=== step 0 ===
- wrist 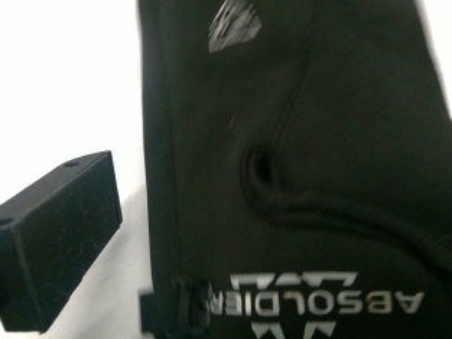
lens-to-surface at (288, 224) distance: 78 millimetres
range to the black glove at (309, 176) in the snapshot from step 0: 80 millimetres
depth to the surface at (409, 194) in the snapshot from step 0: 71 millimetres
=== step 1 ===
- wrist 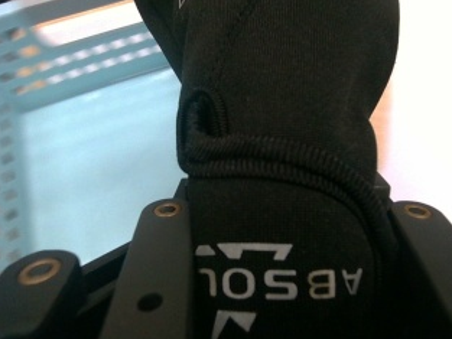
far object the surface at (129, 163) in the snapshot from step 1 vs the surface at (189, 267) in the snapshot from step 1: the surface at (129, 163) in the snapshot from step 1
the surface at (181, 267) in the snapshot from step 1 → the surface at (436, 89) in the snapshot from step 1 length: 285 millimetres
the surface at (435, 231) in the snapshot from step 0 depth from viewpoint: 66 millimetres
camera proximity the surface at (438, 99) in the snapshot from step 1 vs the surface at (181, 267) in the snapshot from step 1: the surface at (181, 267) in the snapshot from step 1
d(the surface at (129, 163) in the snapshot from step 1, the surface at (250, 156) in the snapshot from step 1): 195 millimetres
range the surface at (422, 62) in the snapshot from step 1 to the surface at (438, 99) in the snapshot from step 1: 39 millimetres
